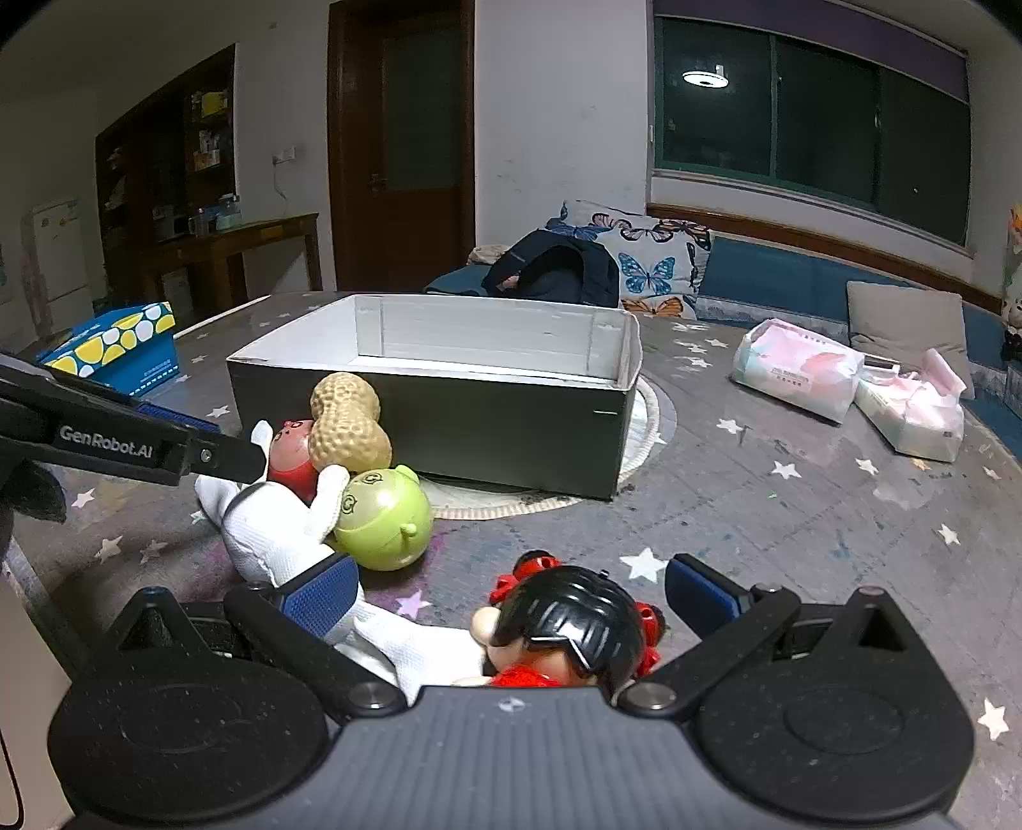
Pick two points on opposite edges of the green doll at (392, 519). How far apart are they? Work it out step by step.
Real size ≈ 4.4 cm
Endpoints: (340, 506), (432, 529)
Size in the image = √((432 - 340)² + (529 - 506)²) = 95 px
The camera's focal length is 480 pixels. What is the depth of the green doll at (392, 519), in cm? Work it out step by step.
Distance = focal length · real size / size in the image = 480 · 4.4 / 95 = 22.2 cm
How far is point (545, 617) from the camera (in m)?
0.143
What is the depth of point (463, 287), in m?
1.401
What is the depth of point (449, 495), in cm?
28.8
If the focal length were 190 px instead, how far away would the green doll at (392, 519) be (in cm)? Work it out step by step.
Distance = focal length · real size / size in the image = 190 · 4.4 / 95 = 8.8 cm
